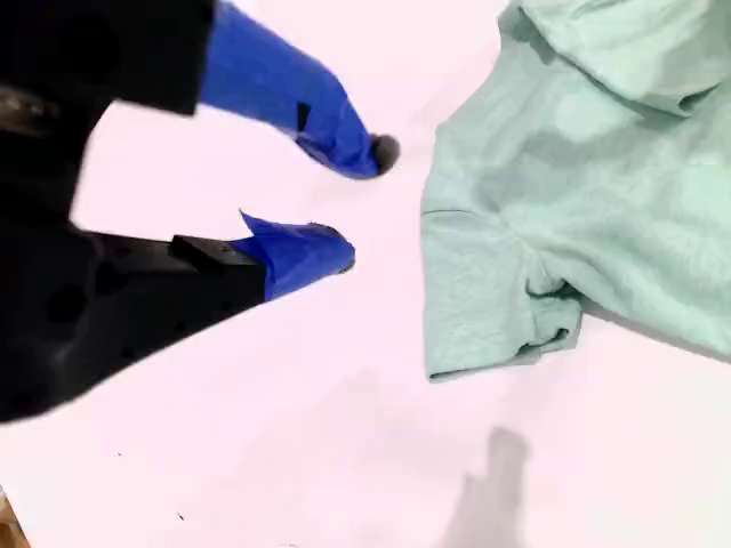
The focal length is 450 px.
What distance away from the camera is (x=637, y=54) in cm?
15.8

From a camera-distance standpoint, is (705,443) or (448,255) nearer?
(705,443)

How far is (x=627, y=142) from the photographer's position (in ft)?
0.505

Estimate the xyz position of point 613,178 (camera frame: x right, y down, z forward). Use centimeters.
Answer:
(8.4, -3.5, 15.4)

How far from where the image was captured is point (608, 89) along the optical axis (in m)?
0.160

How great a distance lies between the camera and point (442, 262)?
7.31 inches

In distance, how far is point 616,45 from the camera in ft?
0.538

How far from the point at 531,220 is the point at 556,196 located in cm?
1.2

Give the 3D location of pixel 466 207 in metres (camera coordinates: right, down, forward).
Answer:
(0.040, -0.030, 0.186)

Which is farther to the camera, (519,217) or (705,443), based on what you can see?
(519,217)

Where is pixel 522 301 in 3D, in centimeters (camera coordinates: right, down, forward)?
(5.5, 0.8, 16.1)

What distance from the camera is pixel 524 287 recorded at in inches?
6.39

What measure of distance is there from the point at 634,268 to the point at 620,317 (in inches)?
0.65

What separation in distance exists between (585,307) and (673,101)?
7.2cm

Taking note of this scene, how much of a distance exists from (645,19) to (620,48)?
0.013 meters

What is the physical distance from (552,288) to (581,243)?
18 mm

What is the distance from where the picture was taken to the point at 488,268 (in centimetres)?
17.3

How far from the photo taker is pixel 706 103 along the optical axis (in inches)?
5.61

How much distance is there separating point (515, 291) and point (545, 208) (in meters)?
0.033

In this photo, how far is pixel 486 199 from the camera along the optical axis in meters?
0.182
